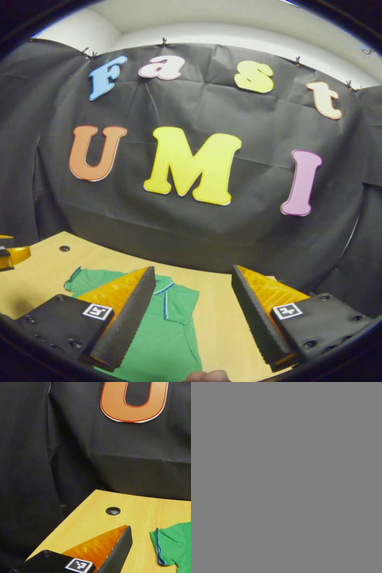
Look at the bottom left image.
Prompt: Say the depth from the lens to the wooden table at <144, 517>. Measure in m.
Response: About 0.487 m

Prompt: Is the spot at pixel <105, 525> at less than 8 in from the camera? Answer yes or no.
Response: No

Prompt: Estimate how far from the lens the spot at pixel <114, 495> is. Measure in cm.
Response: About 66.2 cm

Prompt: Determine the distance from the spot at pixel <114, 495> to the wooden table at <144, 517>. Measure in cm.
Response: About 20.4 cm

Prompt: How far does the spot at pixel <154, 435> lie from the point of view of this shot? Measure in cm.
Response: About 52.9 cm

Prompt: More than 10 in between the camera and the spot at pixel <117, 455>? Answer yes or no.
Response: Yes

